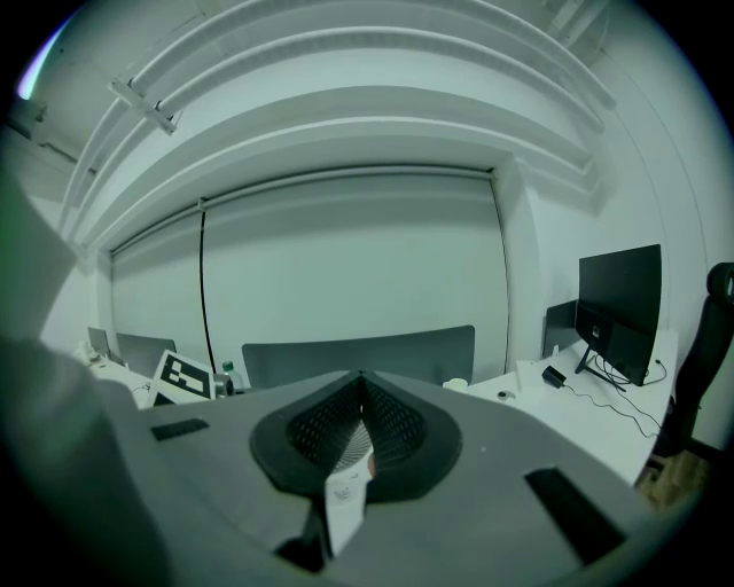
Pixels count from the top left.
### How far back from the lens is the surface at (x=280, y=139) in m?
It's about 0.578 metres away.

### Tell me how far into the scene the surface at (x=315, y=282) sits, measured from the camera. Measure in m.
The surface at (x=315, y=282) sits about 0.783 metres away.

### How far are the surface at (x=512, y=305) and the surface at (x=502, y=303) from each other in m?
They're about 0.057 metres apart.

